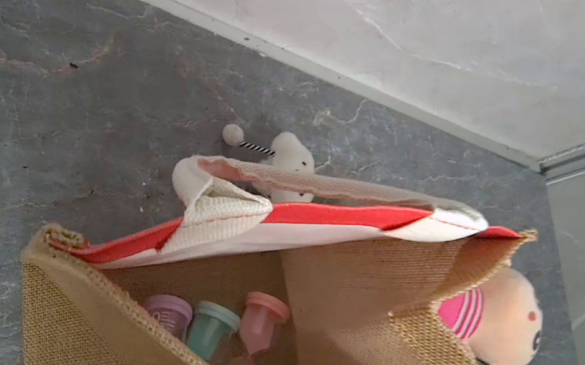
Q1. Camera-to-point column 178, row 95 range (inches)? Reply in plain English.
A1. The z-distance from the camera to point column 178, row 95 is 17.2 inches.

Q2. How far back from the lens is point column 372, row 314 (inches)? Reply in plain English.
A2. The distance from the camera to point column 372, row 314 is 10.3 inches.

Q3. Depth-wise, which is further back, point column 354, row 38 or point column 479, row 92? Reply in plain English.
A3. Between point column 354, row 38 and point column 479, row 92, the more distant from the lens is point column 479, row 92.

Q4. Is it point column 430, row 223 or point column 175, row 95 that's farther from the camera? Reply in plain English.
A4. Between point column 175, row 95 and point column 430, row 223, the one that lies farther from the camera is point column 175, row 95.

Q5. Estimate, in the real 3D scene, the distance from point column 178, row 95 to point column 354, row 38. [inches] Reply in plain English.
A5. Between point column 178, row 95 and point column 354, row 38, the distance is 9.4 inches.

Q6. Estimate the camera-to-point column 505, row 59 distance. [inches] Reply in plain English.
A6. Measured from the camera, point column 505, row 59 is 23.8 inches away.

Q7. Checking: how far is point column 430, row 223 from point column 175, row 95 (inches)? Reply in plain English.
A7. A string stretched from point column 430, row 223 to point column 175, row 95 would measure 11.9 inches.

